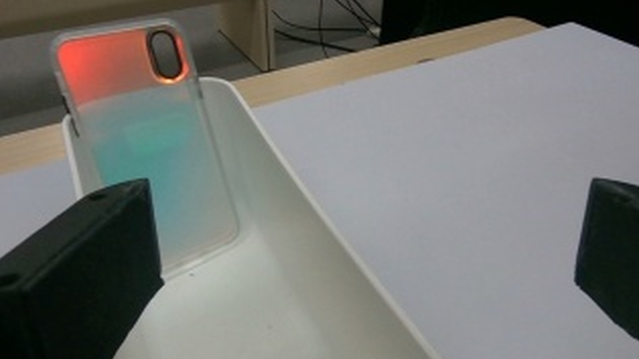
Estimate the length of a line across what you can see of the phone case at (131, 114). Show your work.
True size: about 15.1 cm
Edges: (108, 27), (174, 268)
Apparent size = sqrt((174 - 108)^2 + (268 - 27)^2) = 250 px
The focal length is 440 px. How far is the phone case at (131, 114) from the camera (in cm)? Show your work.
Depth = focal length * true size / apparent size = 440 * 15.1 / 250 = 26.6 cm
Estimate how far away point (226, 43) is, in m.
2.10
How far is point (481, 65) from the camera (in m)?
0.52
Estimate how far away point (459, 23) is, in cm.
150.7
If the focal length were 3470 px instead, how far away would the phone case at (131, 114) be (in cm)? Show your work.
Depth = focal length * true size / apparent size = 3470 * 15.1 / 250 = 209.6 cm
